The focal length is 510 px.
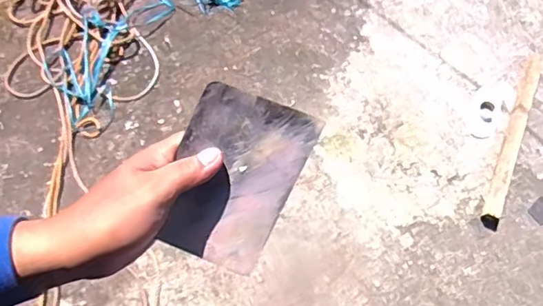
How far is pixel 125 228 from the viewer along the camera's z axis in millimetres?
336

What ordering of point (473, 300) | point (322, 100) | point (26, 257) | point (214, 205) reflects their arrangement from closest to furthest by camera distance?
1. point (26, 257)
2. point (214, 205)
3. point (473, 300)
4. point (322, 100)

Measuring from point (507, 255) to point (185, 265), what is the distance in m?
0.921

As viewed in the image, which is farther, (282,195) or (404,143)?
(404,143)

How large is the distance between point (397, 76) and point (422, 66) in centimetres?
8.8

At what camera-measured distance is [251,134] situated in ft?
1.272

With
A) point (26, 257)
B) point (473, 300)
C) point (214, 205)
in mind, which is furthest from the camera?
point (473, 300)

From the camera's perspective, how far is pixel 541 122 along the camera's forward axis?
1.598m

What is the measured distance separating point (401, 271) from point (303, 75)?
67.5 cm

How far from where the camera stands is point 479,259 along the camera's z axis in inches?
57.60

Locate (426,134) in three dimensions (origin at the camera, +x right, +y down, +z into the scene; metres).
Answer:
(0.477, -0.056, 1.574)

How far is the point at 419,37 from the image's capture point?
67.46 inches

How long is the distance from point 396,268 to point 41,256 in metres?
1.240

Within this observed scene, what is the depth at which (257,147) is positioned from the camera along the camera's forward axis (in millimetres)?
392

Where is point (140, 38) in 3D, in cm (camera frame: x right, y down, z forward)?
(-43.1, -37.4, 167.5)

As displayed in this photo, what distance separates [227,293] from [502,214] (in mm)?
832

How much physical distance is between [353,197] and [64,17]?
1.120 metres

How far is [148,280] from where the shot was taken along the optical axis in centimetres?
138.9

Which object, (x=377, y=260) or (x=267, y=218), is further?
(x=377, y=260)

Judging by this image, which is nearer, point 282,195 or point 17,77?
point 282,195

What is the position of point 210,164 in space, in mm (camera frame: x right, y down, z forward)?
(-44, 8, 370)

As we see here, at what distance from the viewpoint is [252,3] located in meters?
1.757

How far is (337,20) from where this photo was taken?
5.693 feet
